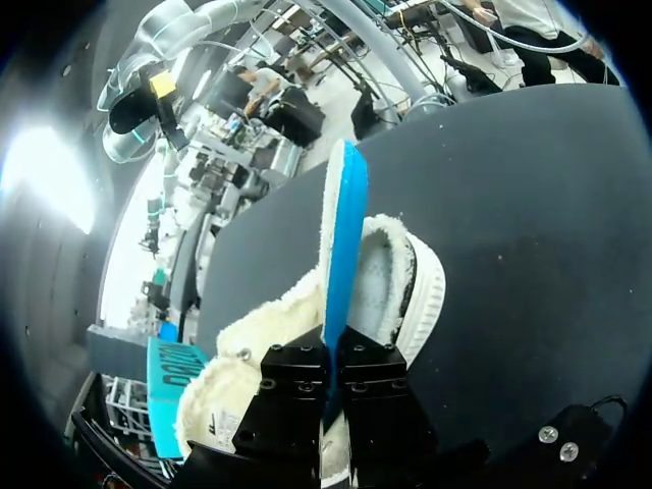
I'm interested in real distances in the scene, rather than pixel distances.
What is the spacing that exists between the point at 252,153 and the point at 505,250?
2.27 meters

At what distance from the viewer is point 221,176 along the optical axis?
344.4cm

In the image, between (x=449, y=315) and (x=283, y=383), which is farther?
(x=449, y=315)

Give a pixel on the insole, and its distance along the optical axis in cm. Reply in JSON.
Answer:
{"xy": [344, 235], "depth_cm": 8.1}

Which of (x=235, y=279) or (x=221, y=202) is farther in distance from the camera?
(x=221, y=202)

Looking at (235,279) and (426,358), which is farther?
(235,279)

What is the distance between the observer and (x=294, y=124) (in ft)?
6.11

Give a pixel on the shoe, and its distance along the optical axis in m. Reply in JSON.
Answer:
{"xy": [412, 289], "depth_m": 0.115}

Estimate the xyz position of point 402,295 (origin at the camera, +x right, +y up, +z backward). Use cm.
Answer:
(3.9, -2.5, -11.4)

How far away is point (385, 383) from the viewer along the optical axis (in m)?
0.07

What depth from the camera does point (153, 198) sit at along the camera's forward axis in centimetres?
96.1

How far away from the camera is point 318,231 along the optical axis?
0.25 meters

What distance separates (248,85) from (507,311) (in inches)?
91.65

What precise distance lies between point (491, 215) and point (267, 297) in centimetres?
28.1

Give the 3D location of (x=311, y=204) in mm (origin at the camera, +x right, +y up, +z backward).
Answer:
(-30, 64, -286)

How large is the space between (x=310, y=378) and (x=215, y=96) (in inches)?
95.47

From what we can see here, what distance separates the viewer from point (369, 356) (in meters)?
0.08

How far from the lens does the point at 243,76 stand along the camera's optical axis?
1.69m

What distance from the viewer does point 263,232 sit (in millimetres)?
368
